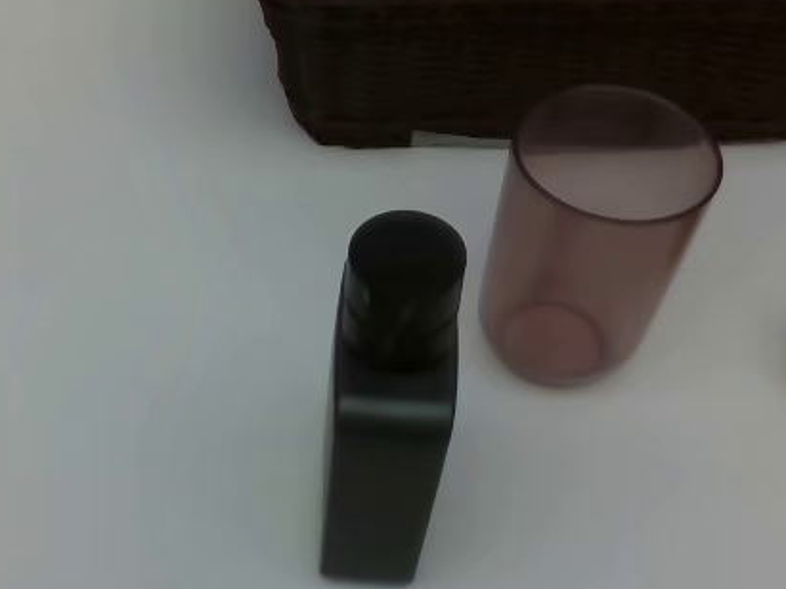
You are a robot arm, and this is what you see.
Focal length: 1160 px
What does the mauve cup measure lengthwise?
106 mm
Ignore everything else; how wide is the mauve cup?
62 mm
Is the breadth of the dark pump bottle smaller than 20 mm?
no
I'm trying to figure out if the dark pump bottle or the dark brown basket is closer to the camera. Which?
the dark pump bottle
depth of the mauve cup
402 mm
